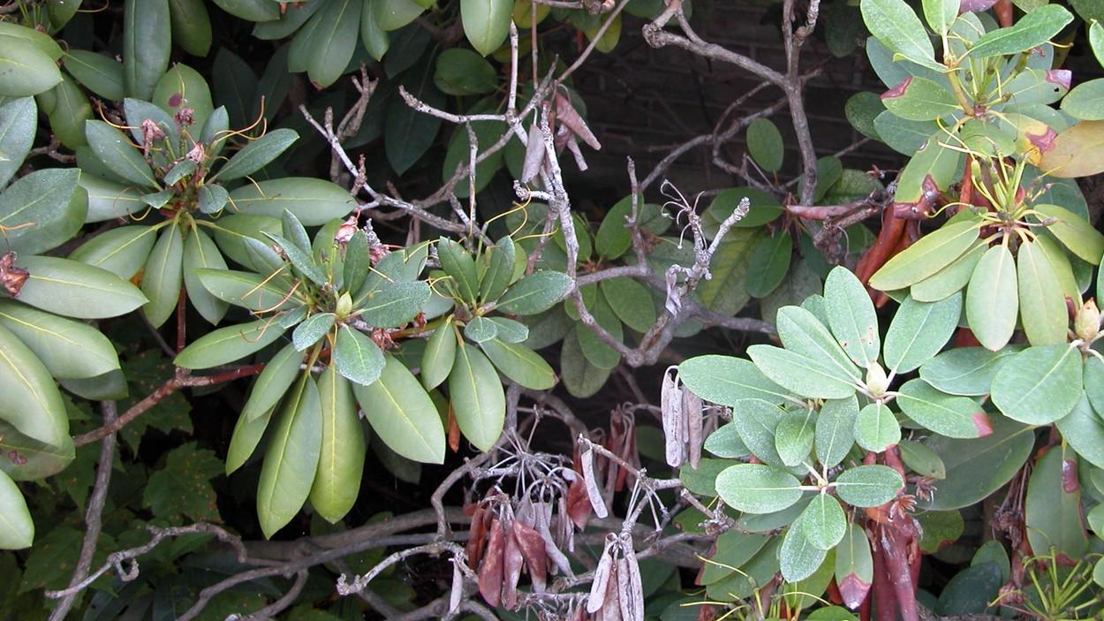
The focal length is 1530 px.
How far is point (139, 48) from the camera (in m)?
1.137
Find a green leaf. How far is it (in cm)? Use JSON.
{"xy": [291, 458], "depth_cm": 100.9}
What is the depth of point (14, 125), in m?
0.985
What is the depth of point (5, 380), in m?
0.941
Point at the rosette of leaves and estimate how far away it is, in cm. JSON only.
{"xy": [321, 365], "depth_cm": 104.1}
